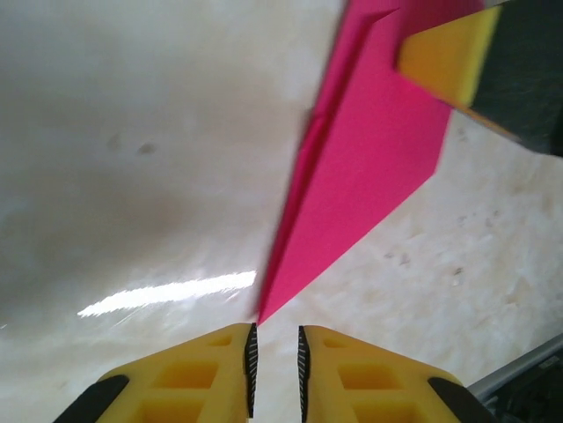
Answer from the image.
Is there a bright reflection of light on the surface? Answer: Yes, there is
Please report the distance between the lens and the spot at (71, 172). (Unit: centimeters) Just the number. Answer: 10.1
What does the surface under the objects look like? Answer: Shiny, beige, stone-like surface
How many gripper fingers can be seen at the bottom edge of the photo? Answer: Two
Is the paper plane near (361, 176) at less than 9.3 centimetres from the camera? Yes or no? Answer: no
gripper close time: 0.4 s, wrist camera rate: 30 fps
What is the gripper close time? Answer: 0.4 s
How far are the paper plane near (361, 176) and the spot at (38, 354) from each other (centimeters)? Just the number. Answer: 14.1
What's the camera depth reading for the spot at (33, 92) (centimeters)? Just the number. Answer: 9.2
